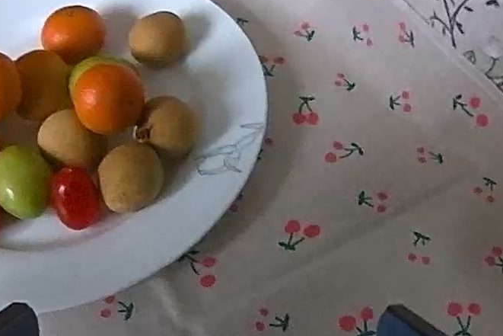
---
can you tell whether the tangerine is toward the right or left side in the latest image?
Left.
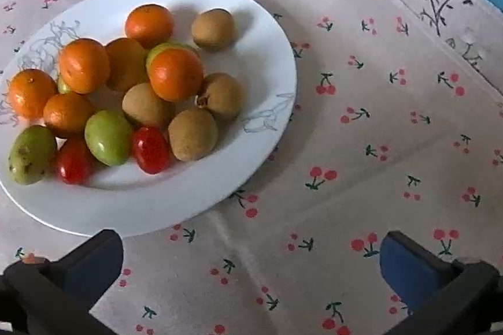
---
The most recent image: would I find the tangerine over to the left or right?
Left.
